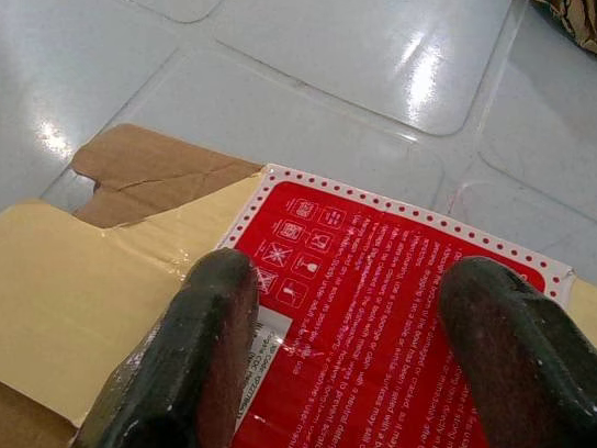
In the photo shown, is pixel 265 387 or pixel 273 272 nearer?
pixel 265 387

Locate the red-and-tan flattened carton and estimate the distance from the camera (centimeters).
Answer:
[370,338], 10.3 centimeters

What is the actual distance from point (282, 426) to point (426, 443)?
33mm

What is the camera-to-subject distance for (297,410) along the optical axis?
0.094m

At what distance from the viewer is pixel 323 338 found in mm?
101

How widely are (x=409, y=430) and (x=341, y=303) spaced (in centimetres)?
3.2

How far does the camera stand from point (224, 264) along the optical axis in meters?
0.086

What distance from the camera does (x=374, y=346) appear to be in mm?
102

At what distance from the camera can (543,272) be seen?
4.32 inches

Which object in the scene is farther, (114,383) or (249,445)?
(249,445)

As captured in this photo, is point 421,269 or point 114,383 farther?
point 421,269

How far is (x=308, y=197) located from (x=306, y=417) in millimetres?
59

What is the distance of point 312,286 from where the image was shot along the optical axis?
0.110 m

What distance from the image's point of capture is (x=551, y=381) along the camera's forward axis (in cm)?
5.9

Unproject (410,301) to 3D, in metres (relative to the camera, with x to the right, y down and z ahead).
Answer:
(0.027, 0.019, 0.107)

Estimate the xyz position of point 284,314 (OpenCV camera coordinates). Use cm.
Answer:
(-0.3, 2.1, 10.3)

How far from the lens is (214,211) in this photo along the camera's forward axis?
0.125m
